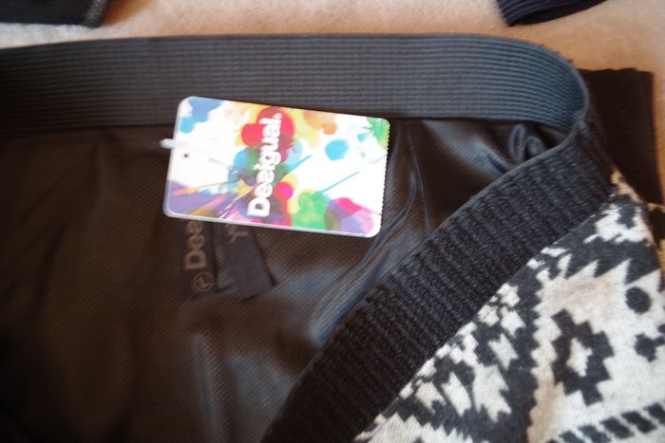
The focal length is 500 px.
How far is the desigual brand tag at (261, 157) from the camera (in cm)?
22.7
